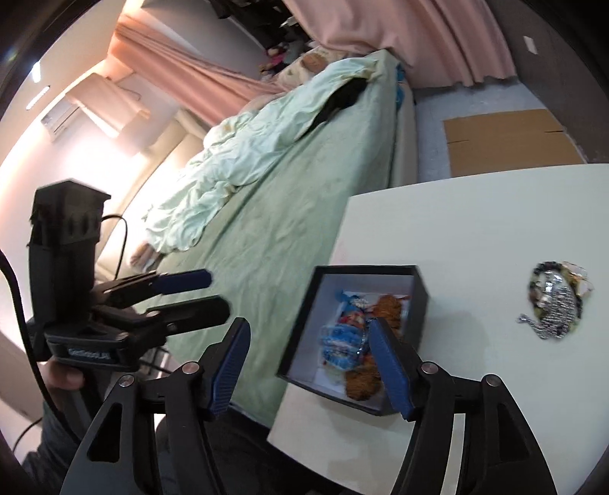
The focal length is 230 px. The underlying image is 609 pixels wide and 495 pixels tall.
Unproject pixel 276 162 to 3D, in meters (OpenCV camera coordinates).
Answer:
(-0.094, -0.299, 0.656)

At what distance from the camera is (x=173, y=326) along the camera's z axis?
11.1cm

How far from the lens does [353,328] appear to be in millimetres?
192

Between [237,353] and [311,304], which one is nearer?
[237,353]

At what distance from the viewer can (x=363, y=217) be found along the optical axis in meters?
0.315

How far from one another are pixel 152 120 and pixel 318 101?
2073mm

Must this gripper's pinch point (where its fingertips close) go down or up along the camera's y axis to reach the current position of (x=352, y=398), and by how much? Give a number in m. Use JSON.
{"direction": "down", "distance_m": 0.064}

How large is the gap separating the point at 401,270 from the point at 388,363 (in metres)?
0.107

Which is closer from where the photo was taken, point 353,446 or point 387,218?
point 353,446

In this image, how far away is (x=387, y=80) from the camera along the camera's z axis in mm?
699

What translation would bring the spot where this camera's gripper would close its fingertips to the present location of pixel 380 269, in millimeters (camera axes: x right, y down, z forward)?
(59, -31, 60)

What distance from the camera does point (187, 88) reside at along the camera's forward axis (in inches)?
59.89

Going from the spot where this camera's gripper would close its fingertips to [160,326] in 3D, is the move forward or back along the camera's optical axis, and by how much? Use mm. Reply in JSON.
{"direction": "back", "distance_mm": 24}

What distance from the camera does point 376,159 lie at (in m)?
0.467

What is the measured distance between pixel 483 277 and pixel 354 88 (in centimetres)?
71.4

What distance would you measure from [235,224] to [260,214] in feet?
0.357

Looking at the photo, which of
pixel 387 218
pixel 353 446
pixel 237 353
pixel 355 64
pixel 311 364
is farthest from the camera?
pixel 355 64

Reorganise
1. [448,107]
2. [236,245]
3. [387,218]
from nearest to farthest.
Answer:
1. [387,218]
2. [236,245]
3. [448,107]

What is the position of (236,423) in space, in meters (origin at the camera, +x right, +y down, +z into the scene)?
(-0.096, 0.216, 0.250)

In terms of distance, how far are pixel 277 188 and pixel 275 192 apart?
0.012m

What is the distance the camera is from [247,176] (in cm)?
72.0

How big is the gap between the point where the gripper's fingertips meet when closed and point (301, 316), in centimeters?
9.2

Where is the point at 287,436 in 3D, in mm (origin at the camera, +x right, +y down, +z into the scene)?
(-22, 191, 204)

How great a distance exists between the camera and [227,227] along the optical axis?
0.627 metres

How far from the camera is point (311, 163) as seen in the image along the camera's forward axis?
1.716 ft

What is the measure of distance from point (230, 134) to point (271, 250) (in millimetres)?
1208
